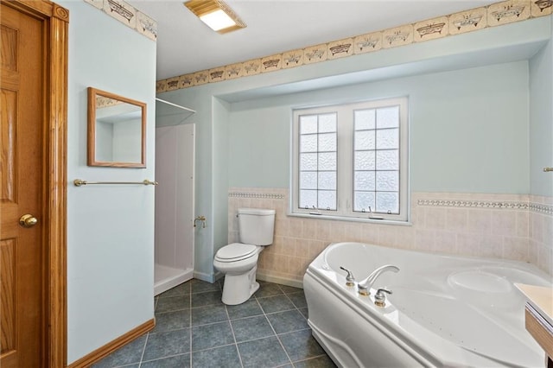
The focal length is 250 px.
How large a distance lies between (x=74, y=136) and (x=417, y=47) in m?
2.46

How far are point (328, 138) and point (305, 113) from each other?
39 centimetres

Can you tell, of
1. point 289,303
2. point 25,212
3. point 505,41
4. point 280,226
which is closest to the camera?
point 25,212

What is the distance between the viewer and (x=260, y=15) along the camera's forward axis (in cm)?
187

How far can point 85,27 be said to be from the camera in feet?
4.87

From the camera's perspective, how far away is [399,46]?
6.52ft

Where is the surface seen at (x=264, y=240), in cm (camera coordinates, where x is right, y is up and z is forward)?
(-12, -61, 265)

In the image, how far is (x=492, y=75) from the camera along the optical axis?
1.97 meters

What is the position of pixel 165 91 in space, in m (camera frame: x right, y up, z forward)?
(-1.39, 1.16, 3.10)

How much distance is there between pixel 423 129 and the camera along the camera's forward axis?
7.17 ft

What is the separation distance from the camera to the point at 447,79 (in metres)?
2.10

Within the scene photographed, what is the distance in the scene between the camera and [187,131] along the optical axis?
2.91 meters

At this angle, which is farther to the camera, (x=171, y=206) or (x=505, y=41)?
(x=171, y=206)

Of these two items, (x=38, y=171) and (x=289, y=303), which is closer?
(x=38, y=171)

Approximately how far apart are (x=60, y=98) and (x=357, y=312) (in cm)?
197

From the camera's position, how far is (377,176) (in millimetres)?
2441

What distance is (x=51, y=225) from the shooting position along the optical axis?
4.45 feet

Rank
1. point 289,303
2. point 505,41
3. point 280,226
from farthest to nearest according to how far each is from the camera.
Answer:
point 280,226
point 289,303
point 505,41

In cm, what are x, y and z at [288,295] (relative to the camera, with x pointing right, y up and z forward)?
(12, -111, 247)

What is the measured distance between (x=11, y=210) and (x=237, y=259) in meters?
1.50

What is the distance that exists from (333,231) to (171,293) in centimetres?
174

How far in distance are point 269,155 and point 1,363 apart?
2377 millimetres

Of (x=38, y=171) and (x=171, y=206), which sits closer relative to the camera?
(x=38, y=171)
